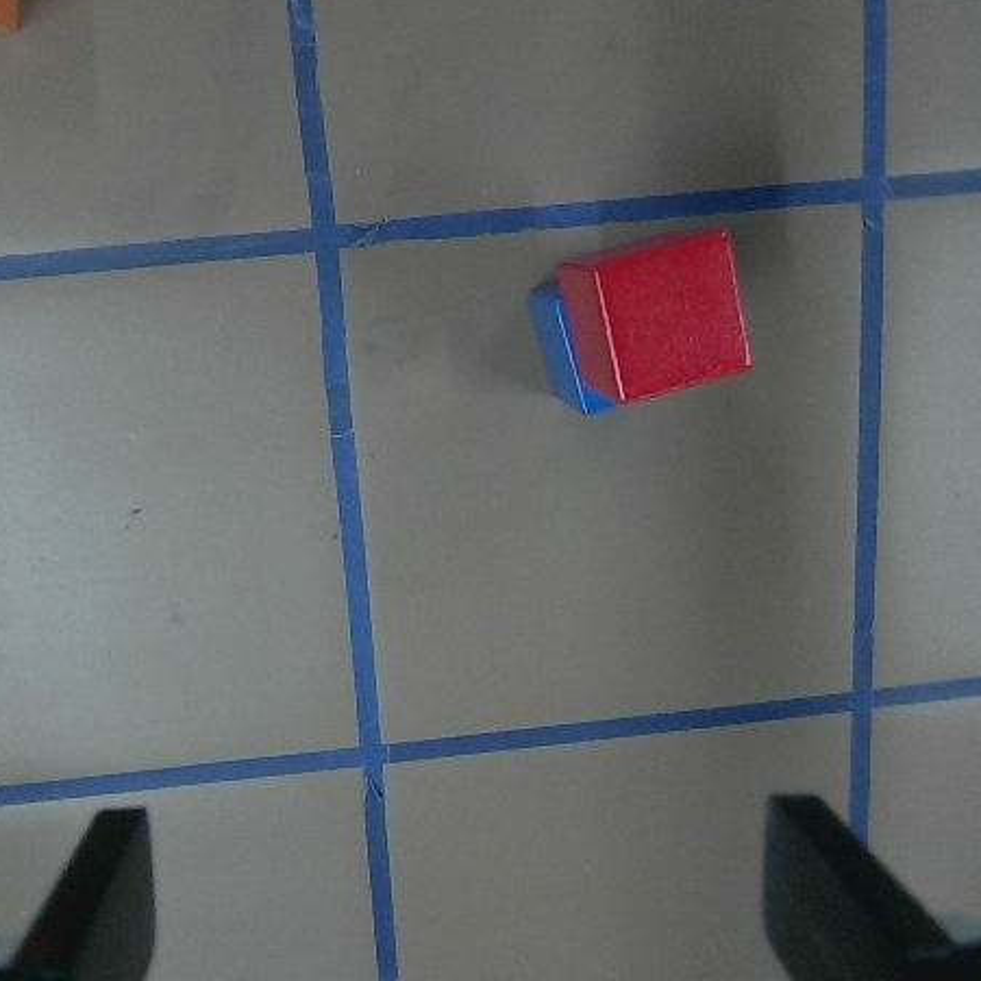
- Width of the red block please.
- 5.8 cm, roughly.
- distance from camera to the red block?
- Close to 35.1 cm.
